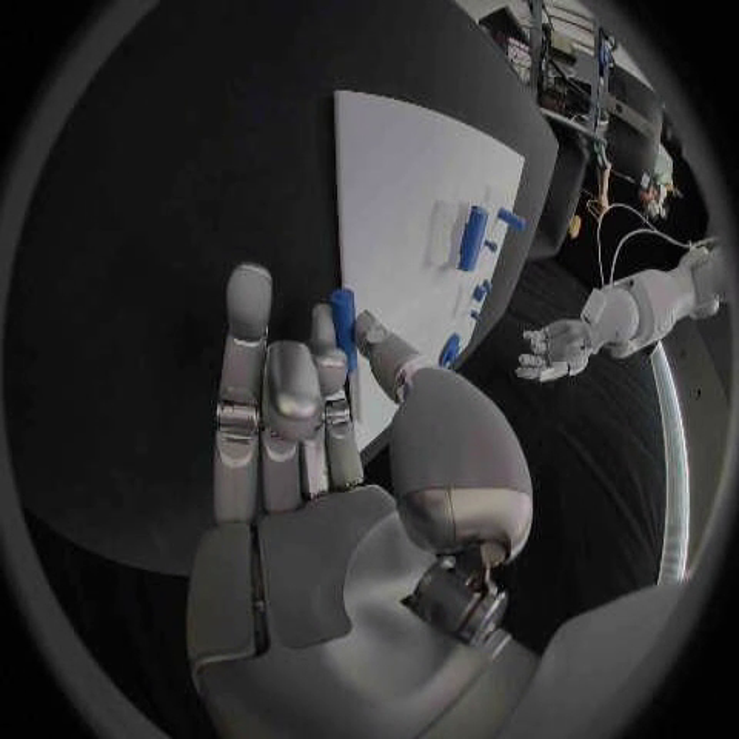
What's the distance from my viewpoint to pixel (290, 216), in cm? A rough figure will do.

About 11 cm from the camera.

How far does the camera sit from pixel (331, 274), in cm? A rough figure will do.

It's about 15 cm away.

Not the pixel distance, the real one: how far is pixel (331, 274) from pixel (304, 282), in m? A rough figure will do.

About 0.02 m, straight-line.

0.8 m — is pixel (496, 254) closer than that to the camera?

yes

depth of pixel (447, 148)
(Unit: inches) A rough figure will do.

Estimated at 5 in.

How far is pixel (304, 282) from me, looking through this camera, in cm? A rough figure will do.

Maybe 14 cm.

